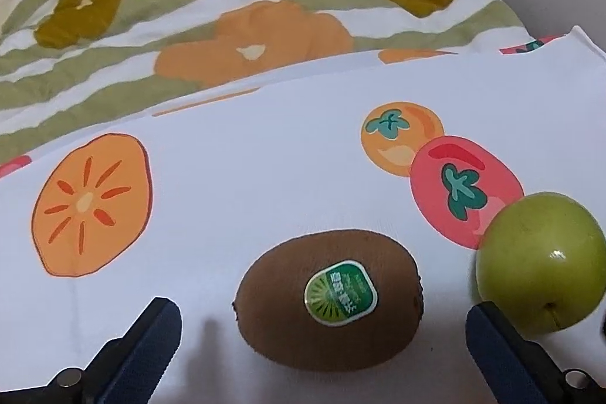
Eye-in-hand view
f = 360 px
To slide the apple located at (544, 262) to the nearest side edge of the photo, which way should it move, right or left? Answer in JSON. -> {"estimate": "right"}
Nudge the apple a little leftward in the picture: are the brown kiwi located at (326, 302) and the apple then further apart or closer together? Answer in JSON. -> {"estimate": "closer together"}
